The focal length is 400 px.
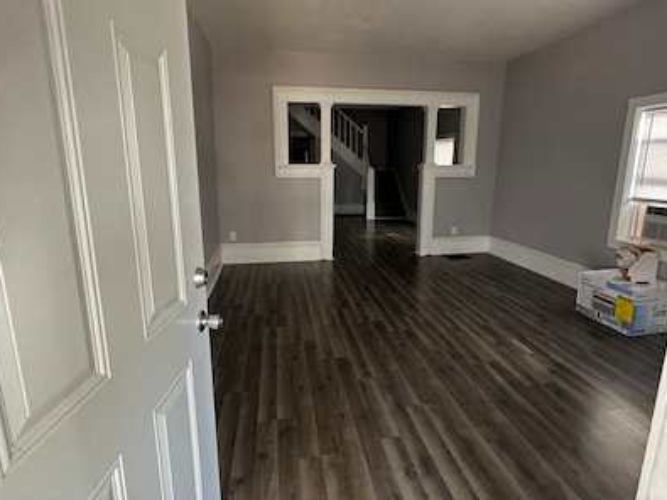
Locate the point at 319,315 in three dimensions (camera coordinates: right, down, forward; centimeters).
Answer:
(-13, 55, 343)

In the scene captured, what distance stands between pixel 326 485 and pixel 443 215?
4.46 metres

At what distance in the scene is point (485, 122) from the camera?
5379 millimetres

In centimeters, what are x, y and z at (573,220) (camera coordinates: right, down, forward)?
(242, -30, 430)

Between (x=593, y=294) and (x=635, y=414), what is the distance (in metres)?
1.46

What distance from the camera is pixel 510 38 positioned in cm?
427

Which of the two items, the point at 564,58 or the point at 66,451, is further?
the point at 564,58

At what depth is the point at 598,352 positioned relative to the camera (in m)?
2.87

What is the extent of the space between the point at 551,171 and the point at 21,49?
4968 millimetres

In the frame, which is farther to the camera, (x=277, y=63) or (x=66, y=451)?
(x=277, y=63)

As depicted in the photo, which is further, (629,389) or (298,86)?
(298,86)

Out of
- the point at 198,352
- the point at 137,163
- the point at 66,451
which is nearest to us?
the point at 66,451

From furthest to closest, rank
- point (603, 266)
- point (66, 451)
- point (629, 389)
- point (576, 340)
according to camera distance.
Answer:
1. point (603, 266)
2. point (576, 340)
3. point (629, 389)
4. point (66, 451)

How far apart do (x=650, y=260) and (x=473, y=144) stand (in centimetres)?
266

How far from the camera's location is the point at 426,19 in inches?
145

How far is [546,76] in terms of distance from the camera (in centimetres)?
458

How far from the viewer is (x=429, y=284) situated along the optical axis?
432 cm

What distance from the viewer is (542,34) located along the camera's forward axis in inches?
165

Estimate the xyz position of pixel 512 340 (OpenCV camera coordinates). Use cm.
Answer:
(128, 65, 301)

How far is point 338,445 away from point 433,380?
817mm

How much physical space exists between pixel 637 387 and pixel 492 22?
3.21m

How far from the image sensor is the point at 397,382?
7.87 feet

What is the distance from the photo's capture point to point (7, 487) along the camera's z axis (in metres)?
0.42
